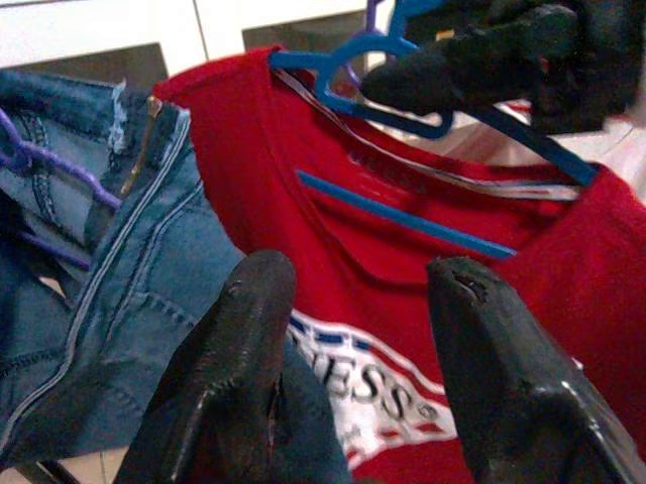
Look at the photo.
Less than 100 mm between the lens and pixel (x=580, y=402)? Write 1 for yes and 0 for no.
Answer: 1
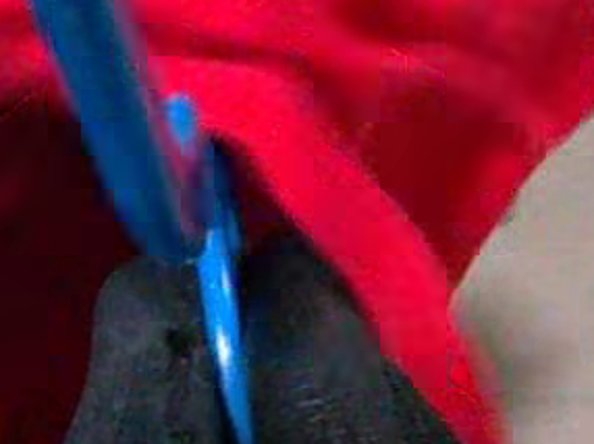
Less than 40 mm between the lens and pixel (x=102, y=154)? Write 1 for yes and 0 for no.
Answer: 0
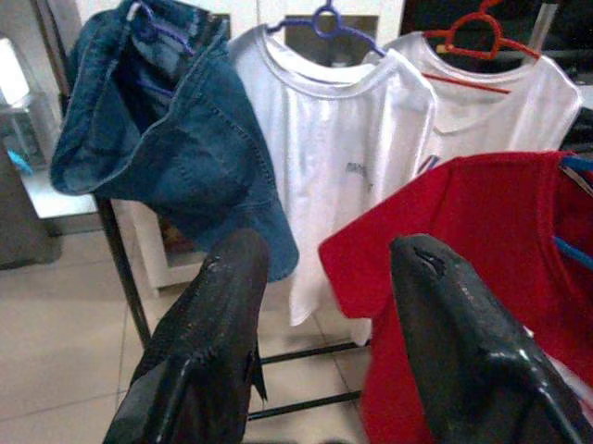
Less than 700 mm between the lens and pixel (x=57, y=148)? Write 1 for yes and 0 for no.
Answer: 1
